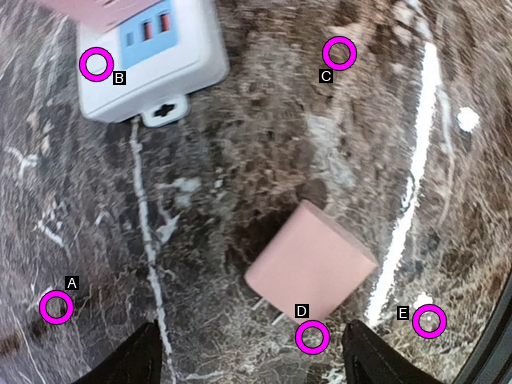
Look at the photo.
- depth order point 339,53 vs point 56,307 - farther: point 56,307
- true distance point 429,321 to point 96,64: 22.9 centimetres
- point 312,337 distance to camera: 13.6 centimetres
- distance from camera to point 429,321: 11.8 centimetres
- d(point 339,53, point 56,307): 28.9 centimetres
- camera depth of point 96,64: 11.9 centimetres
